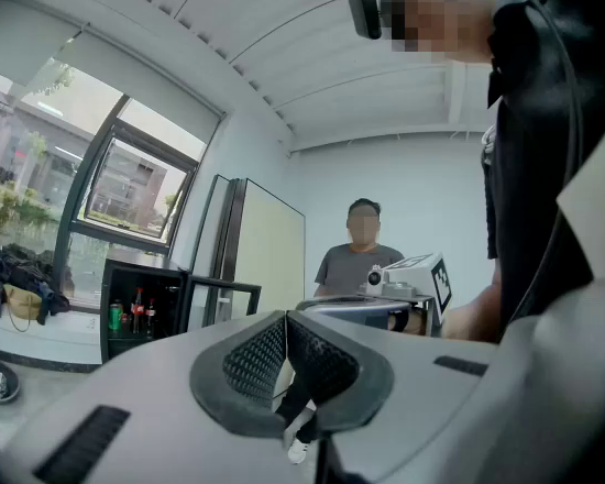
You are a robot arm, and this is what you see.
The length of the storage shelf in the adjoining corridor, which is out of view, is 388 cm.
Q1. Range to the spot at pixel (243, 123) (centimetres)?
A1. about 143 cm

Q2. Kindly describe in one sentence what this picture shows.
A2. The picture shows a wide-angle view over a gripper's dark textured jaws in a white-walled room, with a man in a grey shirt in the background, another person in dark clothing at the right, and an open black refrigerator holding drinks near the windows at the left.

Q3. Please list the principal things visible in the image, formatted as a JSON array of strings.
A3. ["gripper jaws", "man in a grey shirt", "person in dark clothing", "windows", "small black refrigerator", "bottles", "green can", "tall panels", "pile of clothing", "handheld device with a black-and-white marker"]

Q4. What's the camera depth reading for the person at (364, 255) (centimetres)?
A4. about 95 cm

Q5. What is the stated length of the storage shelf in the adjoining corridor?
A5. 388 cm

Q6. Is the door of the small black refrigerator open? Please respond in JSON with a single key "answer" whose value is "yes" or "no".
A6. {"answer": "yes"}

